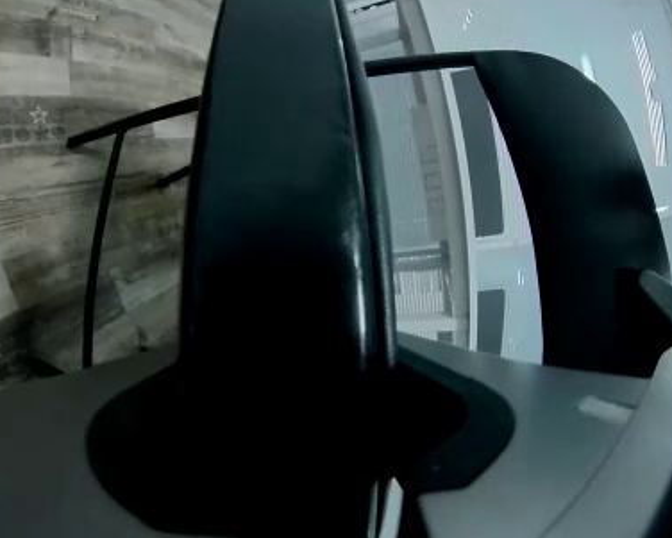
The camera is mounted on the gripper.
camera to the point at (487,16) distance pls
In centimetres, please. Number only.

84.0

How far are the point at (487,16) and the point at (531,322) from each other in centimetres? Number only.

159.4

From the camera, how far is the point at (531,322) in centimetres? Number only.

143.7

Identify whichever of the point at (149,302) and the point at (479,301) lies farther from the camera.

point at (479,301)

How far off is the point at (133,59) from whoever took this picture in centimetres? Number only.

43.6

